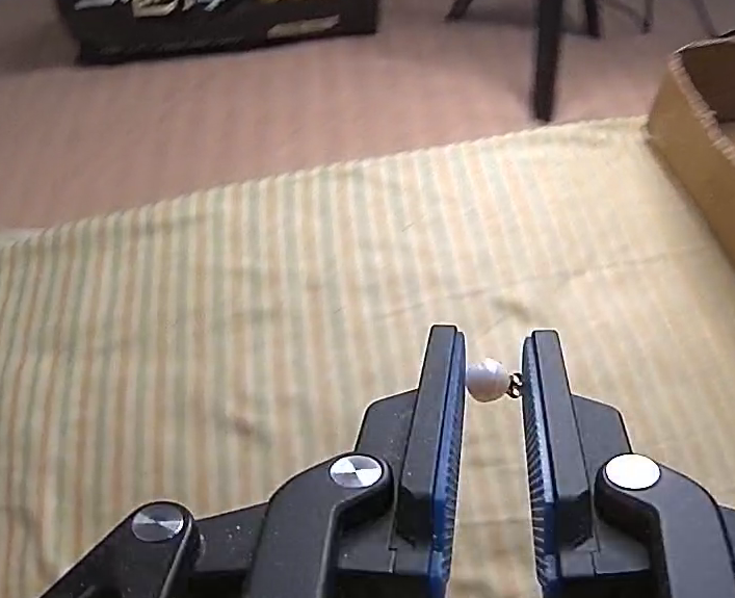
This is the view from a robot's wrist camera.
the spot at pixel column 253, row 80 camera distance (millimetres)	403
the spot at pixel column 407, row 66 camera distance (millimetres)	412
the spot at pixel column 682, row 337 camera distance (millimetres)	277
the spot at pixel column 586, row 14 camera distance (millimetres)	424
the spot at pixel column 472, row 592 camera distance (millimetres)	221
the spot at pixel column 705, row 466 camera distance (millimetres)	239
